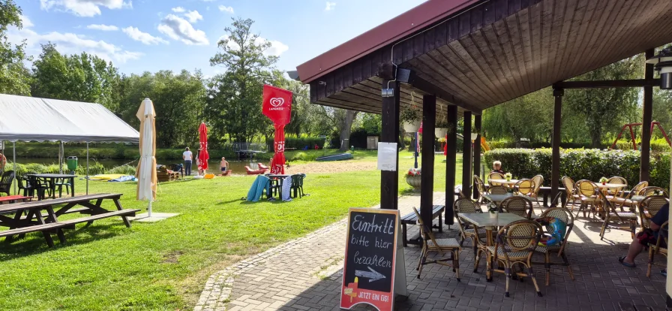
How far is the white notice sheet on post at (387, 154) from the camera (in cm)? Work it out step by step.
Edges: (387, 142), (387, 171)
Real size ≈ 30.1 cm
Size in the image = 171 − 142 = 29 px
Focal length ≈ 390 px
Distance = focal length × real size / size in the image = 390 × 30.1 / 29 = 404.8 cm
